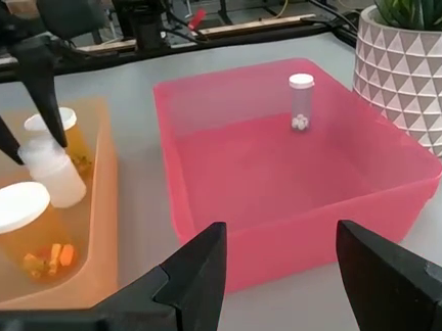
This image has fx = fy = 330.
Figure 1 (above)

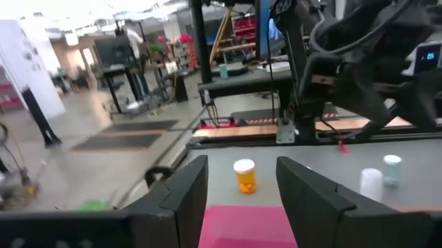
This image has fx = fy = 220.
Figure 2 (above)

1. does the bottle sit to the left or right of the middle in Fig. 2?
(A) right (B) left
(A) right
